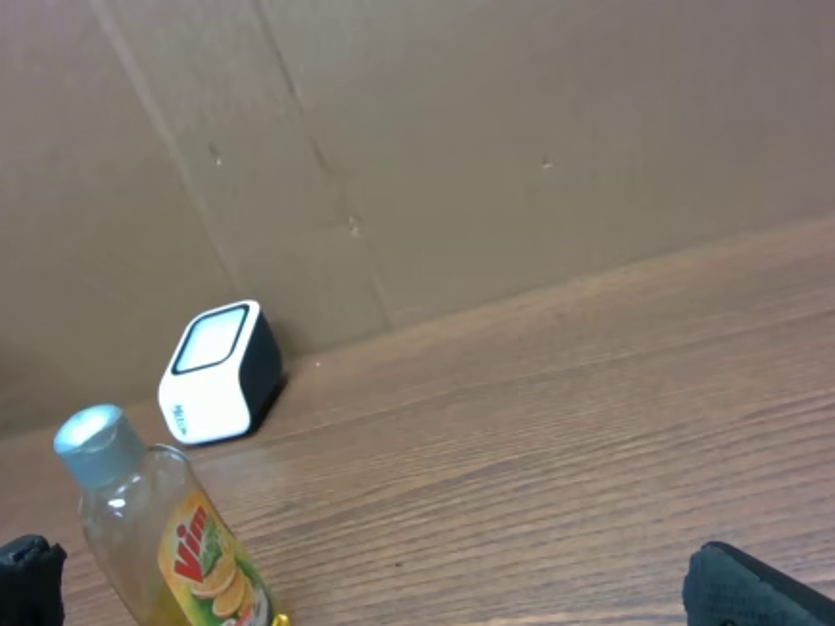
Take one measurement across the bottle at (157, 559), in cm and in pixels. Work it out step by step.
True size: about 5.6 cm
Opposite edges: (113, 588), (220, 520)
Apparent size = sqrt((220 - 113)^2 + (588 - 520)^2) = 127 px
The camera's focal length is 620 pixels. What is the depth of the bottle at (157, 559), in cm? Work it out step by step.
Distance from the camera = focal length * true size / apparent size = 620 * 5.6 / 127 = 27.3 cm
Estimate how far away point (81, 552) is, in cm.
50.0
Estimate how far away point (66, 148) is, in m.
0.63
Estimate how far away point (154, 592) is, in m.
0.28
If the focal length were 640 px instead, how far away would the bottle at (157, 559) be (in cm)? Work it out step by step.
Distance from the camera = focal length * true size / apparent size = 640 * 5.6 / 127 = 28.2 cm
